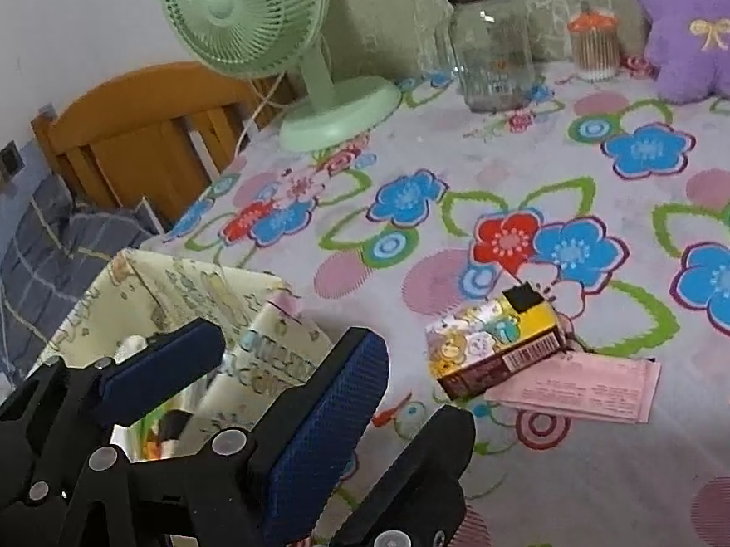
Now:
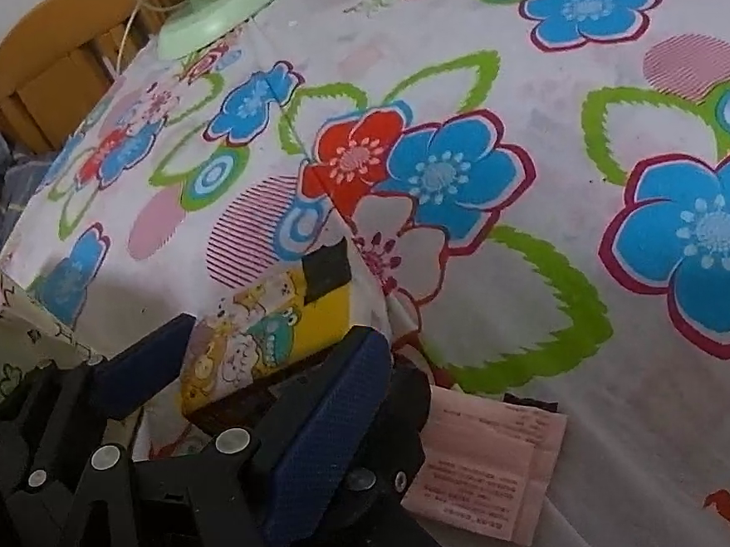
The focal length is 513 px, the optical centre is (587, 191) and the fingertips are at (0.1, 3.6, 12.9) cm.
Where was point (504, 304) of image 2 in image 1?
[621, 317]
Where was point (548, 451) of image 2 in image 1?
[652, 378]
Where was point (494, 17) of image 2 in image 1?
[584, 153]
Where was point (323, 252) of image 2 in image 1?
[514, 290]
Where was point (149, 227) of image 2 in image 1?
[333, 277]
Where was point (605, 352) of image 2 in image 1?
[676, 337]
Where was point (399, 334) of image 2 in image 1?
[565, 332]
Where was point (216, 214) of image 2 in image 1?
[403, 271]
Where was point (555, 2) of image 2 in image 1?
[624, 144]
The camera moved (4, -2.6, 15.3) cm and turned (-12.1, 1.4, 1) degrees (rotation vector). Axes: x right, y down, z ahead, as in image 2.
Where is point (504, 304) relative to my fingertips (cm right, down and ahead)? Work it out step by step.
Same point in image 1: (621, 317)
Lens distortion: small
Corrected for the turn = (621, 317) rotated by (12.1, -1.4, -1) degrees = (609, 206)
Parallax in x = 609 − 504 = 105 px
Pixels from centre = 609 − 587 = 22 px
Depth = (focal length × move right − pixels from centre × move ahead) ÷ parallax = (513 × 4 − 22 × 15.3) ÷ 105 = (2052 − 336.6) ÷ 105 = 1715.4 ÷ 105 = 16.3 cm
Right of the camera = (x − centre x) × depth ÷ focal length = (504 − 587) × 16.3 ÷ 513 = -2.6 cm
Down from the camera = (y − centre y) × depth ÷ focal length = (304 − 191) × 16.3 ÷ 513 = 3.6 cm
Offset = (right, down, depth) − fingertips = (-2.6, 3.6, 16.3) − (0.1, 3.6, 12.9) = (-2.7, 0.0, 3.4) cm
Would the fingertips close on that exact spot? no
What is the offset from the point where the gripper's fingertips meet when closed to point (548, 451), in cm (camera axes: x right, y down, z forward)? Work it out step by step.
Same point in image 1: (652, 378)
Lens distortion: large, but it has little effect on this depth
Corrected for the turn = (652, 378) rotated by (12.1, -1.4, -1) degrees = (638, 261)
Parallax in y = 261 − 451 = -190 px
Pixels from centre = 261 − 191 = 70 px
Depth = (focal length × move down − pixels from centre × move ahead) ÷ parallax = (513 × (-2.6) − 70 × 15.3) ÷ (-190) = (-1333.8 − 1071) ÷ (-190) = -2404.8 ÷ (-190) = 12.7 cm
Right of the camera ≈ -1.1 cm
Down from the camera ≈ 7.1 cm
Offset = (right, down, depth) − fingertips = (-1.1, 7.1, 12.7) − (0.1, 3.6, 12.9) = (-1.2, 3.5, -0.2) cm
Would the fingertips close on that exact spot? no
